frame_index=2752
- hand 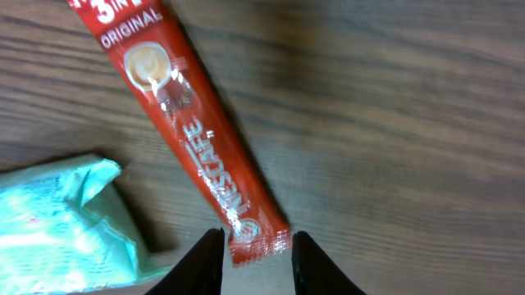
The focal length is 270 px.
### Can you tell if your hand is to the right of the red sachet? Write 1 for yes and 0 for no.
1

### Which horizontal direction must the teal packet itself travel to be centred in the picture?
Right

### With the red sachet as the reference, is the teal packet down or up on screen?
Down

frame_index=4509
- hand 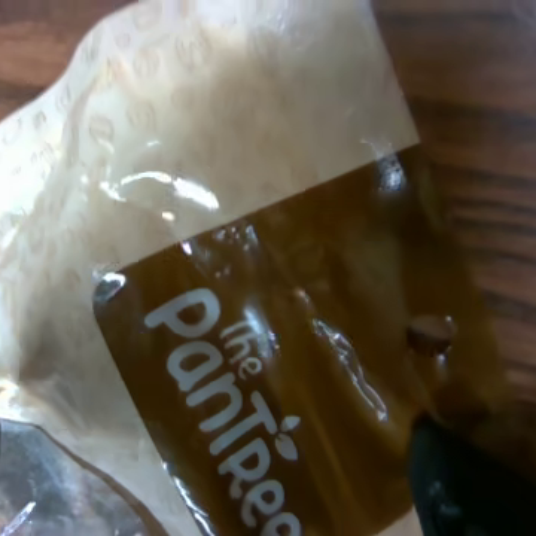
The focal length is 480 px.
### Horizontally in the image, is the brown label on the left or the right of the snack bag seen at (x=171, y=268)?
Right

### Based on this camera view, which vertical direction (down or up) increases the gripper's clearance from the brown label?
Down

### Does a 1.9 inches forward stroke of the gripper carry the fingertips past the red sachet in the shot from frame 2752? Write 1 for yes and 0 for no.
1

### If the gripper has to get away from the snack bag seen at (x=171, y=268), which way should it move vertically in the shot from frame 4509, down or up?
Down

